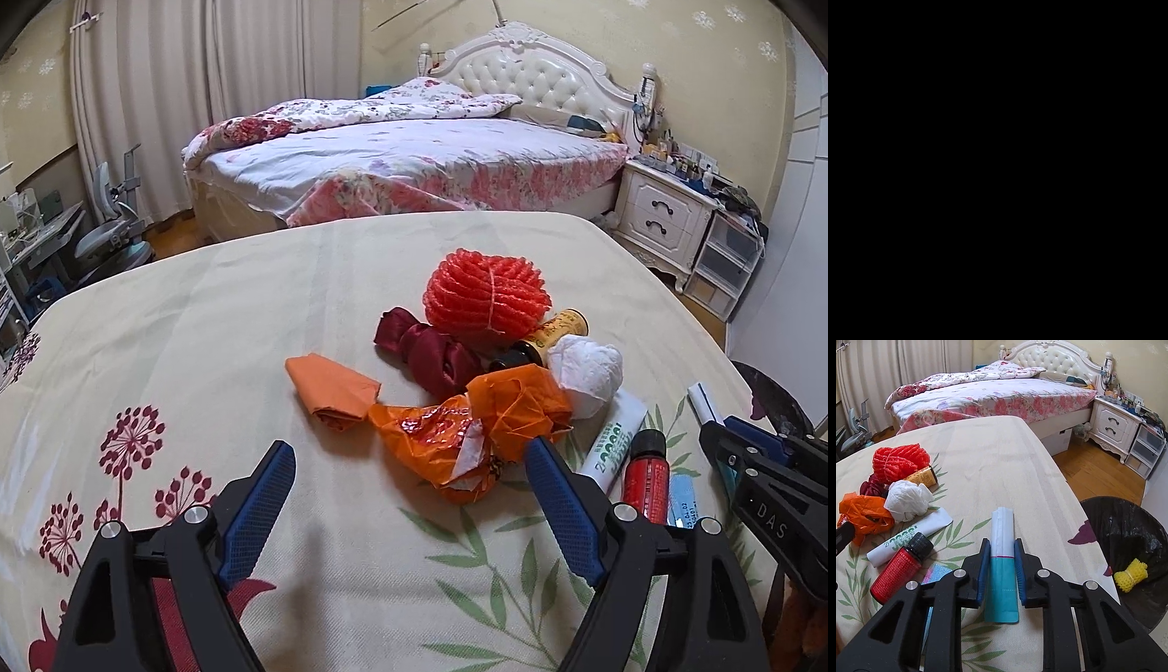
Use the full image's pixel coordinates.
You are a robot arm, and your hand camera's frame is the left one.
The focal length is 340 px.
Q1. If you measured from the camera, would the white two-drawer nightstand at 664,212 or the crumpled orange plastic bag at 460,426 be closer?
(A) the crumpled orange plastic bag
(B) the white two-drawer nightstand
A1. A

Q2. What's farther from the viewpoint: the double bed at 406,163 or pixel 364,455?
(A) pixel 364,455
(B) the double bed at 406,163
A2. B

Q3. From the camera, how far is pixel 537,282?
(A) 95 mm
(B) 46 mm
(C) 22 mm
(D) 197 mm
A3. D

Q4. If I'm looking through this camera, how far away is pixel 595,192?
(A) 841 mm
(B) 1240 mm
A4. B

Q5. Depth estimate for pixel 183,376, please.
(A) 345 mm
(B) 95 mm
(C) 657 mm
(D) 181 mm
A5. D

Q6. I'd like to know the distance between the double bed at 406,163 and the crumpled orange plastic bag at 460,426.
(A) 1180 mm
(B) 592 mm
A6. B

